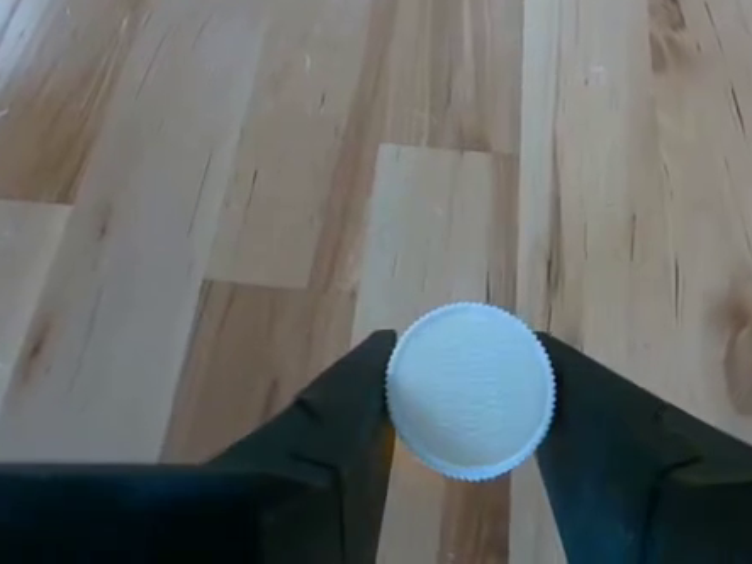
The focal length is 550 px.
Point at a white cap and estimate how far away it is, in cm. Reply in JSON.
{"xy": [471, 383], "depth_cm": 8.5}
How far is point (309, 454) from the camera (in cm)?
6.0
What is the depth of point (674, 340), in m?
0.153
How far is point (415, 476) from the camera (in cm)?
13.9
